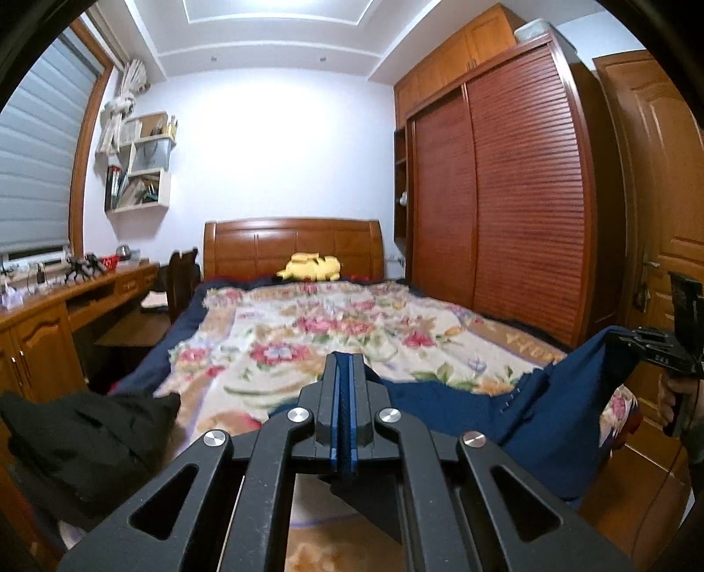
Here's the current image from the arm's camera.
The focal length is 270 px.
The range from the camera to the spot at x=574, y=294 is 69.8 cm.
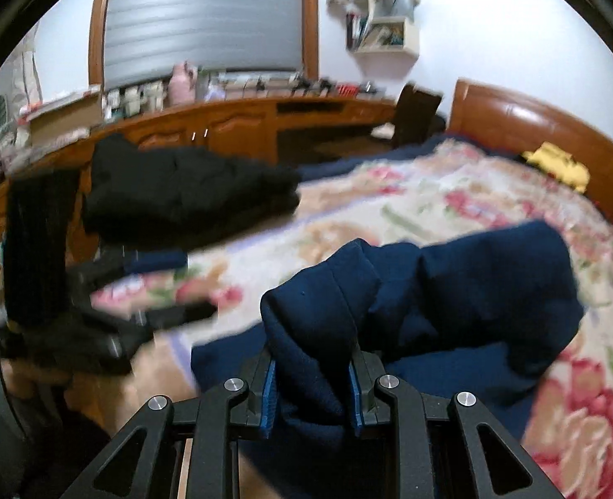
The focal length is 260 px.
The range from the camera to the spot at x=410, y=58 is 142.0 cm.
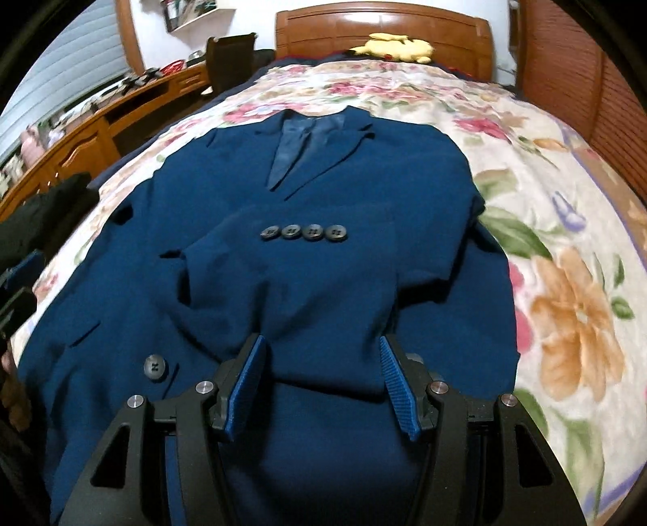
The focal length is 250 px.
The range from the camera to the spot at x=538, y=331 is 13.2 cm.
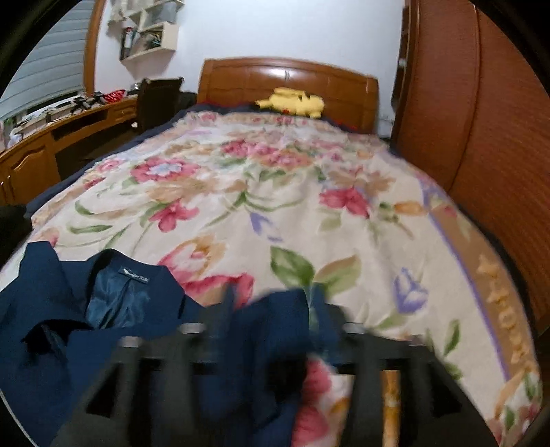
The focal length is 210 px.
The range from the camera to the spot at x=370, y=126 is 143.7 cm.
